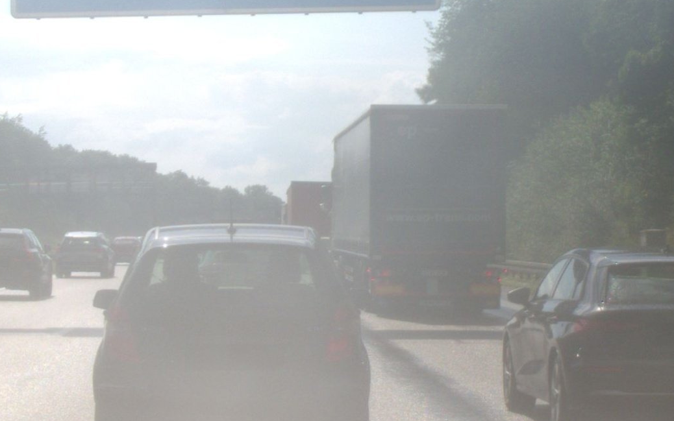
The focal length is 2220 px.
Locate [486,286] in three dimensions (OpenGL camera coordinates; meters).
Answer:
(2.79, -1.42, -41.70)

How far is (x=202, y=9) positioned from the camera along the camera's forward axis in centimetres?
4146

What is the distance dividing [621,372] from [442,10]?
26327 mm

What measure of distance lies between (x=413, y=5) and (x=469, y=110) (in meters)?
2.21

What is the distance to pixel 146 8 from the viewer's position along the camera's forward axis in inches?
1631

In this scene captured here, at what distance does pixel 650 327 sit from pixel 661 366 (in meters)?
0.29

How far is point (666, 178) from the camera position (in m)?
71.1

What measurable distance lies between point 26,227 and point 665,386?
118 ft

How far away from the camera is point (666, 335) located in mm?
15791

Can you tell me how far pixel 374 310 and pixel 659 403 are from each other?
3.10m

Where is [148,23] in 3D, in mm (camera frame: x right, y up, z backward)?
(-3551, 3509, -41867)

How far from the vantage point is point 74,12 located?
136 feet

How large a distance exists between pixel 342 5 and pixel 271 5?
51.7 inches

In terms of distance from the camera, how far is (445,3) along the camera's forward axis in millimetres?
41565

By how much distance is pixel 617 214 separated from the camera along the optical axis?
73909 mm

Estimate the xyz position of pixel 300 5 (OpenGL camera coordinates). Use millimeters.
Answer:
(-688, 3790, -41483)

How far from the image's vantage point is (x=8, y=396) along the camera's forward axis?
20.3 metres

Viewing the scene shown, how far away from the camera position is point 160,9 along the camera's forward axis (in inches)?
1632
